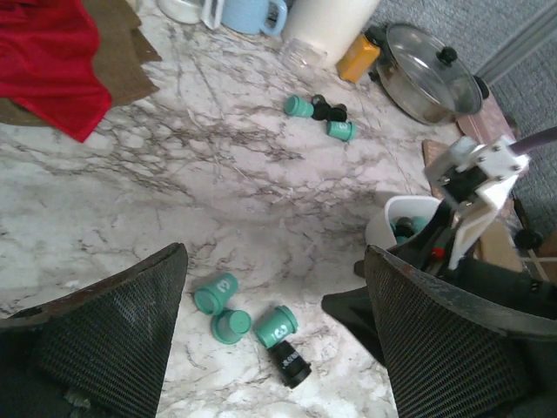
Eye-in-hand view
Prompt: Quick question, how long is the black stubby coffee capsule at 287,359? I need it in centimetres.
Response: 4.3 cm

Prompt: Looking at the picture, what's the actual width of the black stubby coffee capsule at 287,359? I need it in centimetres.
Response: 2.7 cm

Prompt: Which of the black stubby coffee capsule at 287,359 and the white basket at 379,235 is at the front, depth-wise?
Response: The black stubby coffee capsule

